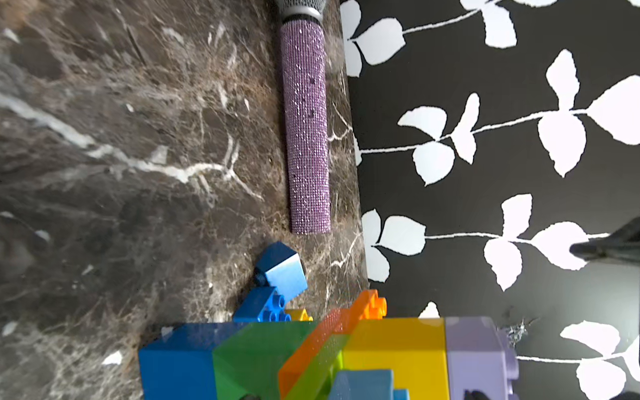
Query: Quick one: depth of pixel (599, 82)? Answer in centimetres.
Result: 54.3 centimeters
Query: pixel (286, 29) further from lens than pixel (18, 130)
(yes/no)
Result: yes
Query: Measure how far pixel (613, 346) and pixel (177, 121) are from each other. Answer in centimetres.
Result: 76.6 centimeters
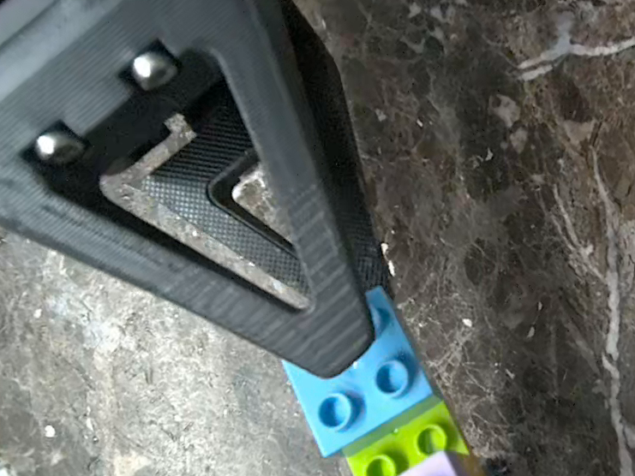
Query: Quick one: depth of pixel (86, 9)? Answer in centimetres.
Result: 11.7 centimeters
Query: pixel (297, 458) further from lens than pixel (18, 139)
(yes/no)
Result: yes
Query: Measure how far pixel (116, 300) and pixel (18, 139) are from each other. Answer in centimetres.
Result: 18.4 centimeters
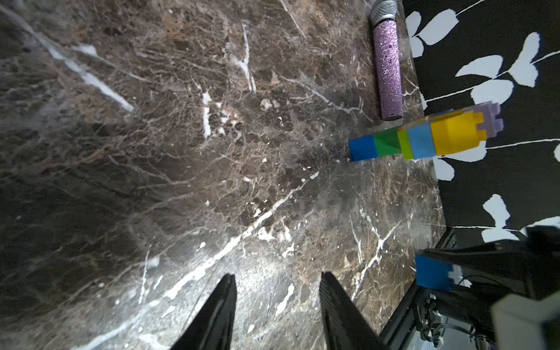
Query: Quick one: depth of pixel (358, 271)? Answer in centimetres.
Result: 28.8 centimeters
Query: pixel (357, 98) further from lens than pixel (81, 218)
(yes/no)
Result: yes
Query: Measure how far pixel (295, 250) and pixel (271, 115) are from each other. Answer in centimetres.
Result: 14.4 centimeters
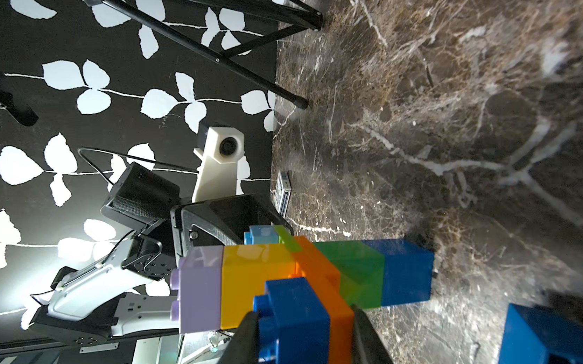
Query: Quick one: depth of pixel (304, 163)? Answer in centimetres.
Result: 43.8 centimeters
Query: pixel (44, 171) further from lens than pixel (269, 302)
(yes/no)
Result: yes
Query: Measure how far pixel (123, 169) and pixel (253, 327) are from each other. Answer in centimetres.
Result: 85.1 centimeters
